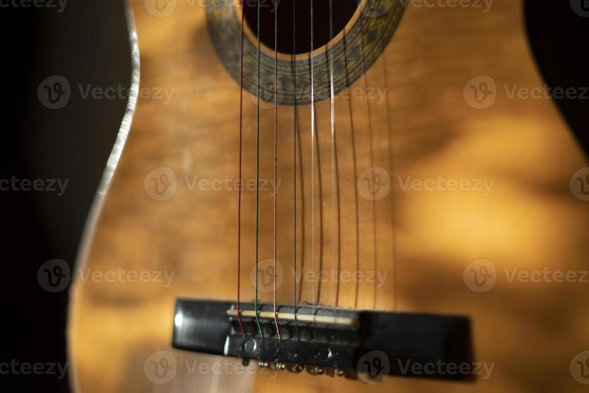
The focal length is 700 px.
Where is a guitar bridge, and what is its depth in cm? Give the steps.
Pixel: (323, 337)
Edges: (174, 327), (468, 349)
Size in the image = sqrt((468 - 174)^2 + (349 - 327)^2) = 295 px
True size ≈ 18.0 cm
Depth = focal length * true size / size in the image = 700 * 18.0 / 295 = 42.7 cm
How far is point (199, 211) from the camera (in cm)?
49.7
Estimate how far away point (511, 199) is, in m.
0.41
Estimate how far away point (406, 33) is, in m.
0.45
